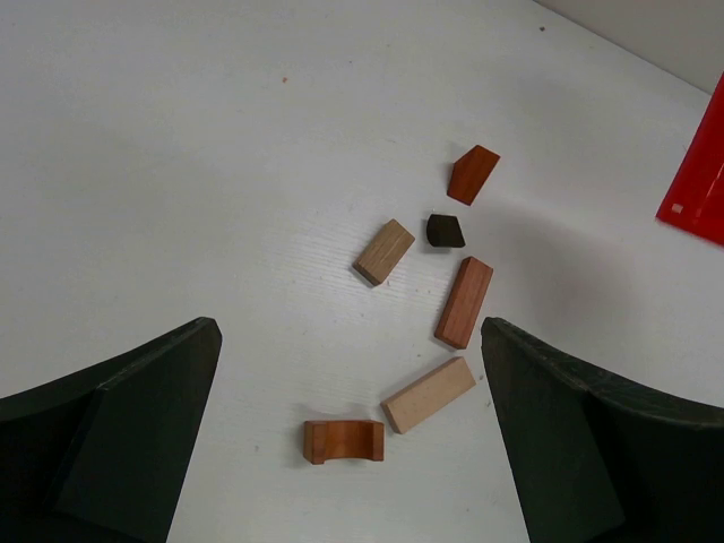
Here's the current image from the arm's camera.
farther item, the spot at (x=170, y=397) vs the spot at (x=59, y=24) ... the spot at (x=59, y=24)
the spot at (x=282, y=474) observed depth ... 35 centimetres
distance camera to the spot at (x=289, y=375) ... 37 centimetres
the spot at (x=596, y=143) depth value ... 56 centimetres
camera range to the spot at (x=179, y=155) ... 37 centimetres
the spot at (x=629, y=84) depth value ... 60 centimetres
